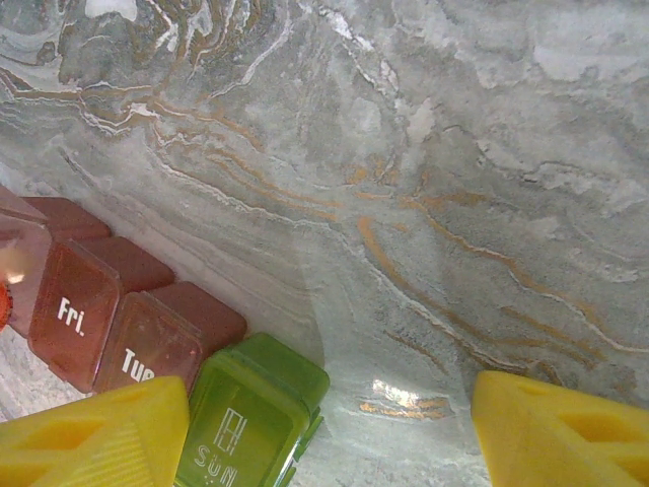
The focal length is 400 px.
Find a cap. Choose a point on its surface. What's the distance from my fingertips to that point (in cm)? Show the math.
Where the fingertips would meet: at (330, 393), depth ≈ 9.3 cm
Cap: at (167, 329), depth ≈ 10.0 cm
Ahead = object depth − fingertip depth = 10.0 − 9.3 = 0.7 cm
Right of the fingertips ≈ -4.1 cm
Down from the fingertips ≈ -1.4 cm
Total distance = √(ahead² + right² + down²) = √(0.7² + (-4.1)² + (-1.4)²) = 4.4 cm
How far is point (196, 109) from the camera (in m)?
0.114
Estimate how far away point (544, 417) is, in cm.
6.8
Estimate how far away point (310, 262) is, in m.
0.107
